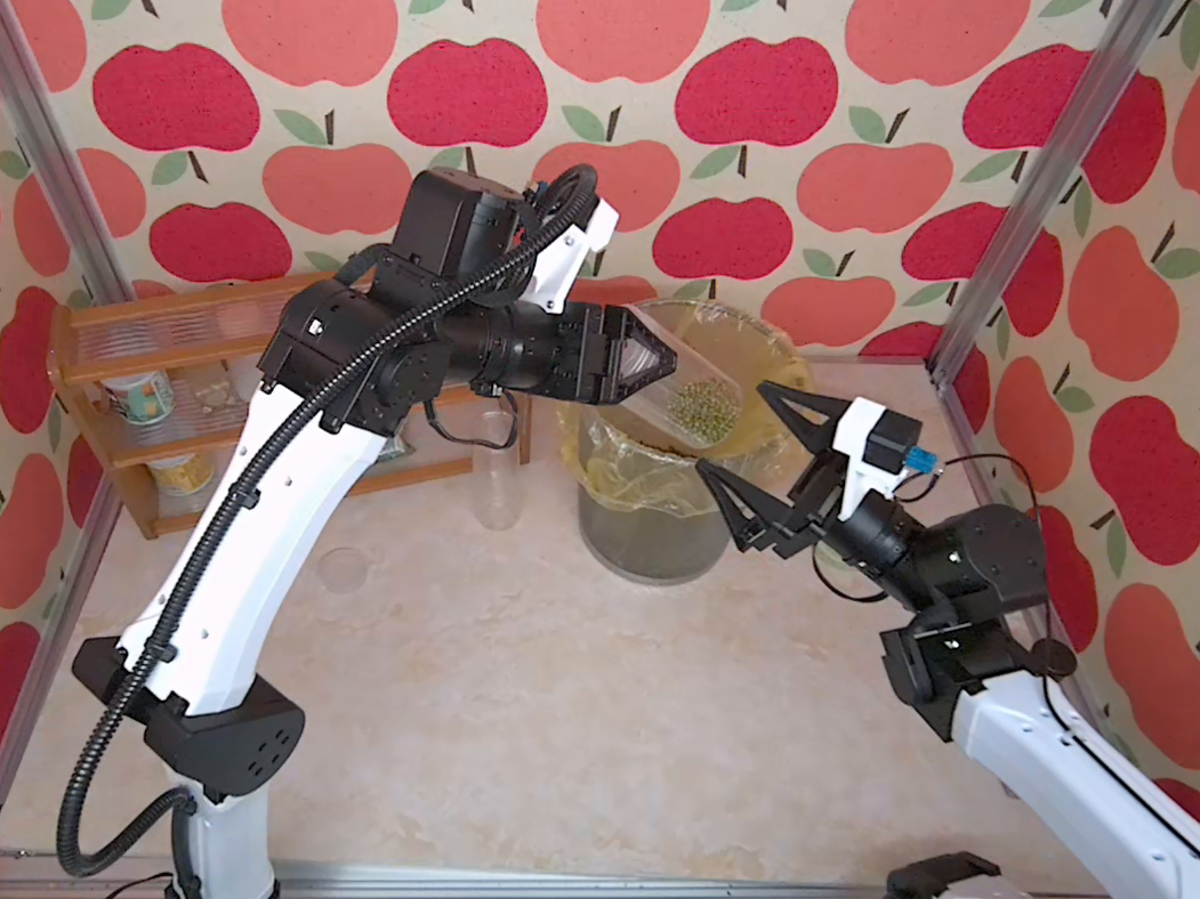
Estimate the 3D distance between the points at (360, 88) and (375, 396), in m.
0.641
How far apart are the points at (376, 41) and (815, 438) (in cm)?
63.6
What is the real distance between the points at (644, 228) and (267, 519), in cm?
80.9
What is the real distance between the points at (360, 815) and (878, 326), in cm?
96.3
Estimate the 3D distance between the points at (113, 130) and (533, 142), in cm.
50.0
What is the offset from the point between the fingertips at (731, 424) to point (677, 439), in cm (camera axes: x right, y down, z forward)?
-4.1, 1.2, 0.5
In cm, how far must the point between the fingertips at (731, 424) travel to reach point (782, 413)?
5.6
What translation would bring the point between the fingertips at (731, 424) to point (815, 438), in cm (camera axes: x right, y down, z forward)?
7.5, 1.1, 2.0
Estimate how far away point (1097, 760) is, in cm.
50.3
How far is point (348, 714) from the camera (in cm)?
90.7
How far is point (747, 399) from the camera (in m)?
0.663
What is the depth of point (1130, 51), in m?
0.881
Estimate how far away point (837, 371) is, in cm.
121.4
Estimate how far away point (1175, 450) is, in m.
0.832
